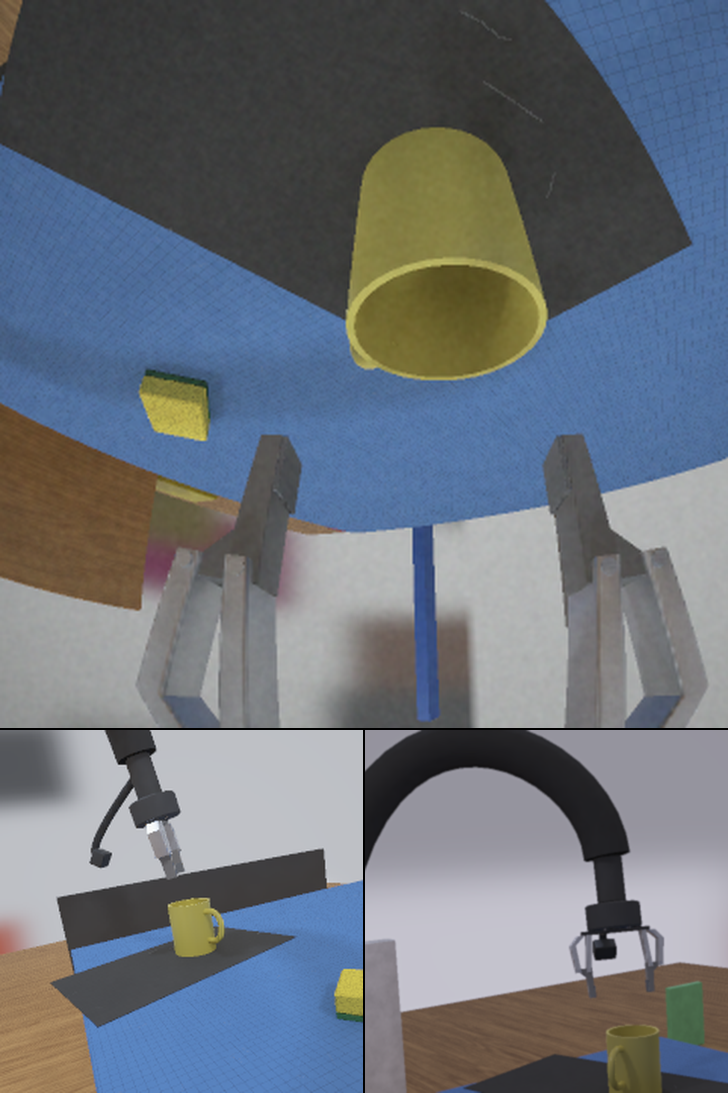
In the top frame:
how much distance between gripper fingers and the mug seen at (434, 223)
3.0 inches

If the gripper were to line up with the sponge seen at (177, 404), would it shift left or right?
Left

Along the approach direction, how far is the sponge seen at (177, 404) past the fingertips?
5.6 inches

